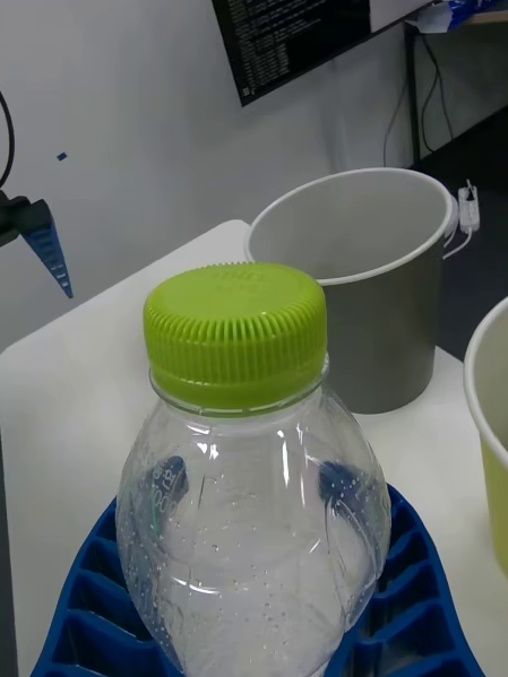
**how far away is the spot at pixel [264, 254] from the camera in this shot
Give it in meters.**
about 0.499 m

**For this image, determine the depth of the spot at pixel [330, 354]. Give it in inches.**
about 18.5 in

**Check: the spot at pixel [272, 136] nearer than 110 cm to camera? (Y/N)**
N

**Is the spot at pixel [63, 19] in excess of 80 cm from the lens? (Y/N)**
Y

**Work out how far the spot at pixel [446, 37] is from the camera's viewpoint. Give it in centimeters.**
about 208.5 cm

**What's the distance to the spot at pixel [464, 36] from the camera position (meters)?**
about 2.141 m

